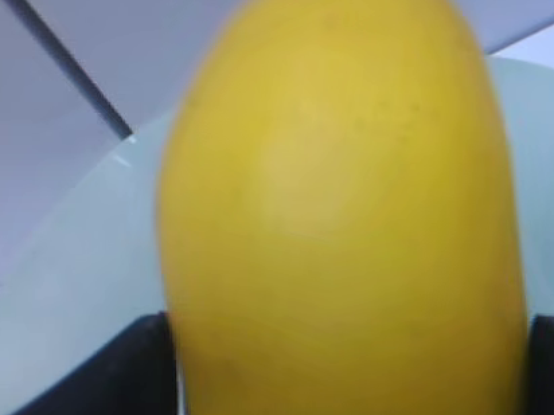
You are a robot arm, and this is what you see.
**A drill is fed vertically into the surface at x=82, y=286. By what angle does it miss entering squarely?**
roughly 44°

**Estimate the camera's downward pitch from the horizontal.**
roughly 60°

